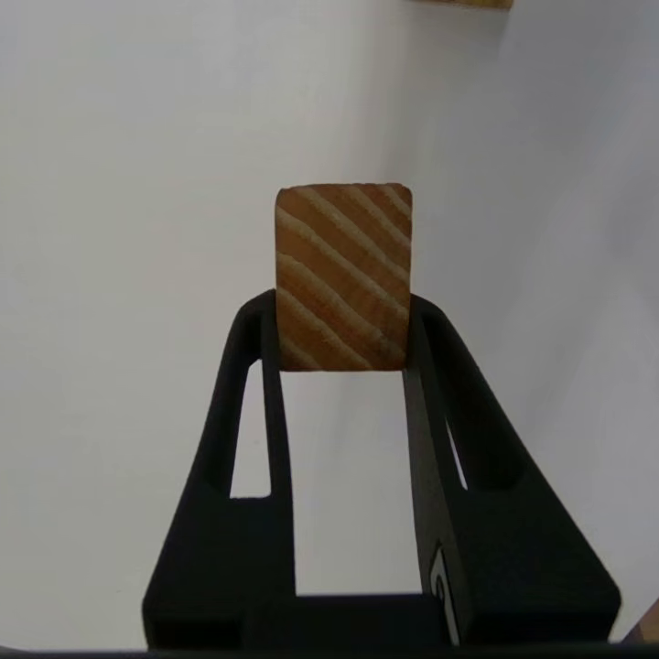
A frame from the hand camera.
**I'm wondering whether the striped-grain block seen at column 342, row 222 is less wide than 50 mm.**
yep

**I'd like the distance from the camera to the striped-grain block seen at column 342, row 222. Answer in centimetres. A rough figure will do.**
~11 cm

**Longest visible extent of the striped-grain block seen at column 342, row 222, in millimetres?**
~34 mm

